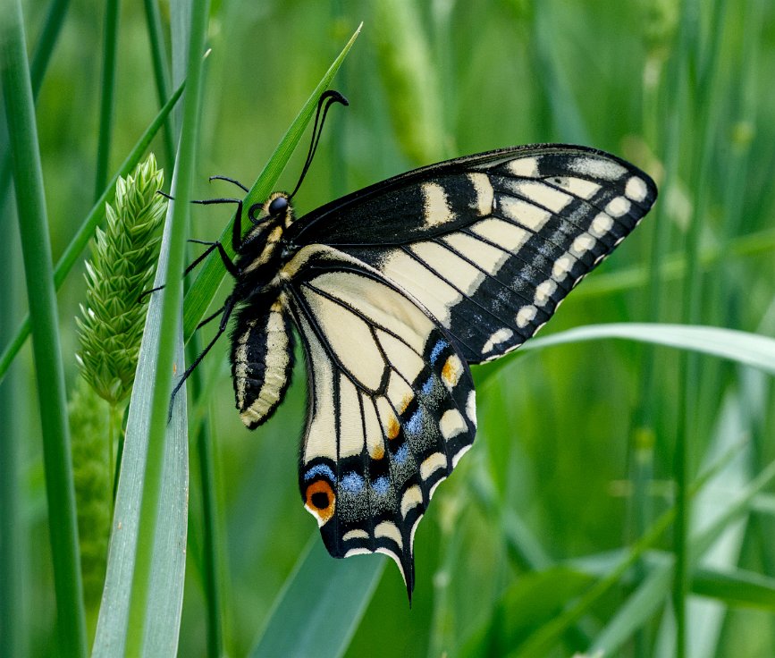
At its longest, the green seed head at pixel (121, 282) measures roughly 2.8 centimeters.
The green seed head at pixel (121, 282) lies at roughly 14.2 centimeters from the camera.
